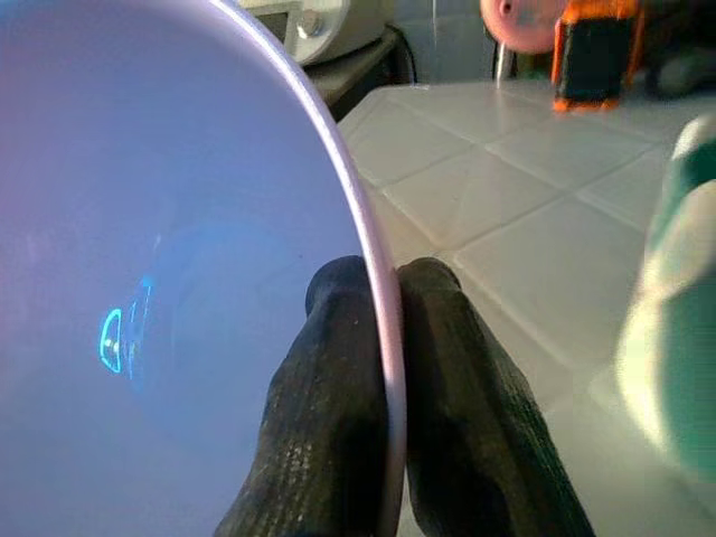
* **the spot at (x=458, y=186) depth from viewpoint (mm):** 367
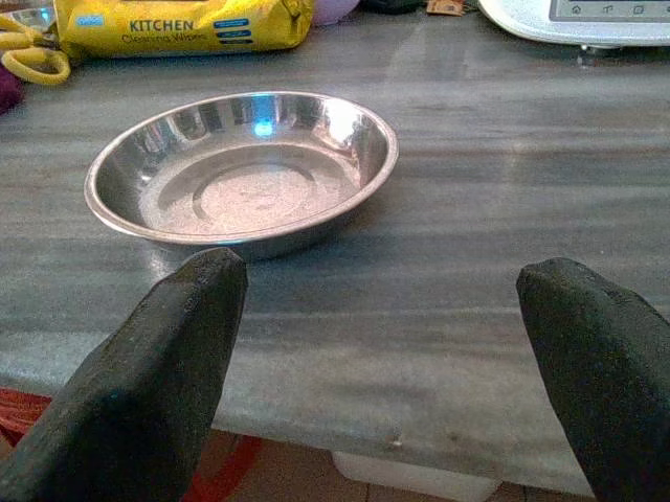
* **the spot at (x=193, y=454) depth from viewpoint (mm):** 71
